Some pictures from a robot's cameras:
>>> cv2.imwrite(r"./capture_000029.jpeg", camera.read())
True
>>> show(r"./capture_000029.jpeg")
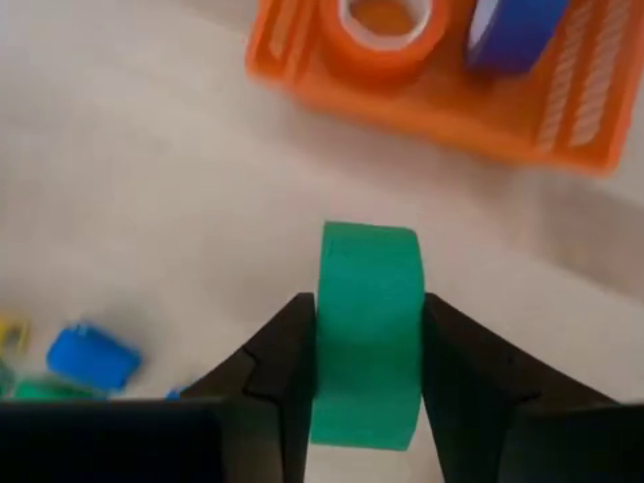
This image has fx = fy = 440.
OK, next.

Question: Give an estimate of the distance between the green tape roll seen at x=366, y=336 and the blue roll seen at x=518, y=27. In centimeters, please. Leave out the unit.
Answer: 15.8

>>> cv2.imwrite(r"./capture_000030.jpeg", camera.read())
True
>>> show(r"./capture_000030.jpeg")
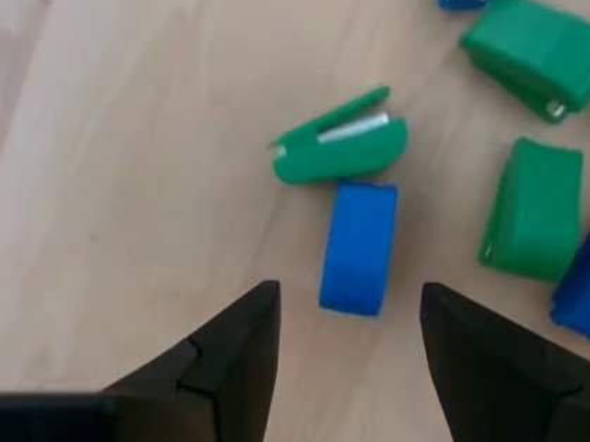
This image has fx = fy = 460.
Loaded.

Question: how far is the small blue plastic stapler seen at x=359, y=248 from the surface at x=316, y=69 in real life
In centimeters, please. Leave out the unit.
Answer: 5.9

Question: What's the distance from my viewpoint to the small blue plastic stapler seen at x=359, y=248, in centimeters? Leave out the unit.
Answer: 12.5

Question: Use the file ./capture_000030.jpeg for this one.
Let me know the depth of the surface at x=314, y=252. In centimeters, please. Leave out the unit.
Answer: 14.7

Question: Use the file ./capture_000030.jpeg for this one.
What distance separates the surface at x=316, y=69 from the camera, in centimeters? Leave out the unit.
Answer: 14.3

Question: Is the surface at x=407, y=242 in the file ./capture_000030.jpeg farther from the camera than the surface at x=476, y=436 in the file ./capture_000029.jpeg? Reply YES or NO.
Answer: YES

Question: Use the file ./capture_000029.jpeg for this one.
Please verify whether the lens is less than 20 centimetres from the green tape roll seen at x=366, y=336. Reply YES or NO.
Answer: YES

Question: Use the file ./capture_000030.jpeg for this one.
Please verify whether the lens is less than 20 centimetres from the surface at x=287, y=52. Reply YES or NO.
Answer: YES

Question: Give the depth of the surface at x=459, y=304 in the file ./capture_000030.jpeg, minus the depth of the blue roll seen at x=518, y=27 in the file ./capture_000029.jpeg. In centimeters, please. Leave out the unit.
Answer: -8.9

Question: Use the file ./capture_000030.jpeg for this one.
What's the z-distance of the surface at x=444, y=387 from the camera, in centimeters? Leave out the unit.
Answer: 9.1

